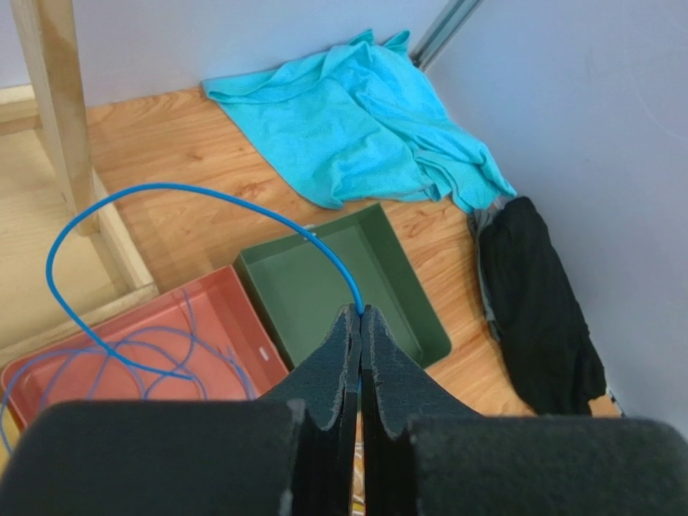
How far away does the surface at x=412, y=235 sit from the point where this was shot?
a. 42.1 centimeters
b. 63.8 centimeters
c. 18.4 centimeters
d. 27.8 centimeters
b
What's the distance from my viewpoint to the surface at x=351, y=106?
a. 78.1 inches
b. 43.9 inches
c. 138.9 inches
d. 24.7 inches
d
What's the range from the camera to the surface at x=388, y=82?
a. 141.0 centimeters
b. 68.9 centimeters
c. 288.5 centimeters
b
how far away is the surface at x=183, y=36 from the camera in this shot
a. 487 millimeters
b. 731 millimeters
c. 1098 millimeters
a
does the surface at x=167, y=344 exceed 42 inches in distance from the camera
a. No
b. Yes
a
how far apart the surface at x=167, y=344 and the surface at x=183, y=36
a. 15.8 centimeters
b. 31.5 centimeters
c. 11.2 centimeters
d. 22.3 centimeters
b
